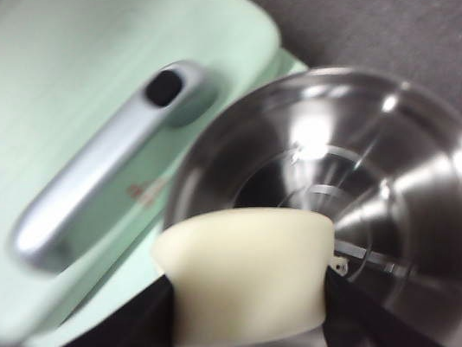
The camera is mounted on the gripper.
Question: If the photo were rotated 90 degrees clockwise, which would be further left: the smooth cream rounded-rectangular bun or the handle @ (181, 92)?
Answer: the smooth cream rounded-rectangular bun

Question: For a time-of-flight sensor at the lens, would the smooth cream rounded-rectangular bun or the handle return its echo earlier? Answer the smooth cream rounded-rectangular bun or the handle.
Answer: the smooth cream rounded-rectangular bun

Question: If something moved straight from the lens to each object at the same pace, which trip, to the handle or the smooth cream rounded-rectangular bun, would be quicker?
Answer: the smooth cream rounded-rectangular bun

